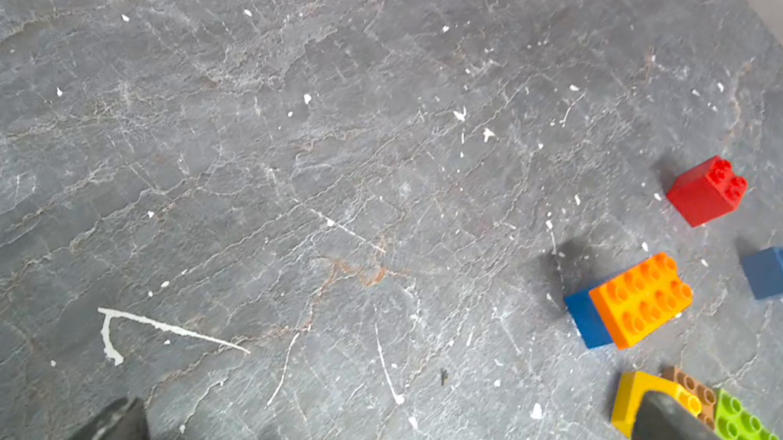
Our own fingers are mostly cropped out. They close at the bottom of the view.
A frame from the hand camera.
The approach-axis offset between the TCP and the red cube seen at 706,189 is 0.260m.
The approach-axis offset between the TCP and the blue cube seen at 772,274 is 0.234m.
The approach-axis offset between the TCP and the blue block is 0.168m.
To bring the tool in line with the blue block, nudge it right.
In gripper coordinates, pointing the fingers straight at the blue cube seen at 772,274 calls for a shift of 0.291m right and 0.163m down.
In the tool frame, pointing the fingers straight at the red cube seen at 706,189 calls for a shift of 0.240m right and 0.108m down.
